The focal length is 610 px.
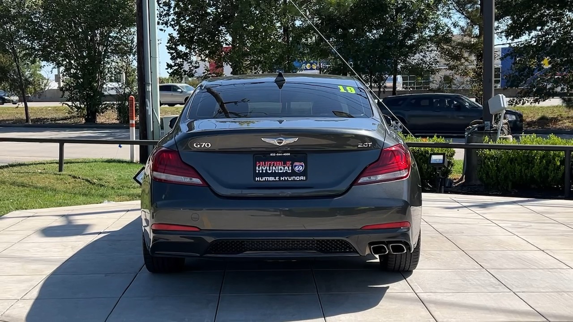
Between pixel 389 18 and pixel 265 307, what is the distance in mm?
22714

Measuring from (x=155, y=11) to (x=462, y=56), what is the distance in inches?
705

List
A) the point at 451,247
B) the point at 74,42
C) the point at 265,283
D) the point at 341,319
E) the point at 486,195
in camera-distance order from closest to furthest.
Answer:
the point at 341,319, the point at 265,283, the point at 451,247, the point at 486,195, the point at 74,42

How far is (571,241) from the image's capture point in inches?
235

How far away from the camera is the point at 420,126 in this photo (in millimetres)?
20141

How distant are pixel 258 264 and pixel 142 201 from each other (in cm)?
122

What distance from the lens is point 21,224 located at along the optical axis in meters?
6.83

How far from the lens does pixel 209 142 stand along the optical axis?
4.02 meters

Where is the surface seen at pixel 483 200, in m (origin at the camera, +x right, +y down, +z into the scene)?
(2.63, 0.53, 8.17)

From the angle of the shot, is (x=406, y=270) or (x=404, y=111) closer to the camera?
(x=406, y=270)

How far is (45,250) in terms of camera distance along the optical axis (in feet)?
18.8

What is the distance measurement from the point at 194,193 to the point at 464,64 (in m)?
25.1

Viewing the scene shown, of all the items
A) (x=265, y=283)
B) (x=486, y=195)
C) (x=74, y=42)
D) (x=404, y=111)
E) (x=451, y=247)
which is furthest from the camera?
(x=74, y=42)

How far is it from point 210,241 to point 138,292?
2.88 feet

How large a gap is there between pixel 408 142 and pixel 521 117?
12489mm

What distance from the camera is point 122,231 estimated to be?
6.48 m

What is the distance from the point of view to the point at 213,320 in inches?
155

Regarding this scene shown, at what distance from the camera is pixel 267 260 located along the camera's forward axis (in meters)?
4.12

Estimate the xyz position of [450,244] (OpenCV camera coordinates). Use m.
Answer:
(1.56, 0.79, 5.84)

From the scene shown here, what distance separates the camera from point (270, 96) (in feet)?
16.1

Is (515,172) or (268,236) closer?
(268,236)

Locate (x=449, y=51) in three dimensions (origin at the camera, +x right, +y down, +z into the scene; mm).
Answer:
(7120, -4776, 26750)

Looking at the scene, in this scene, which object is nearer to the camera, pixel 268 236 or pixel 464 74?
pixel 268 236
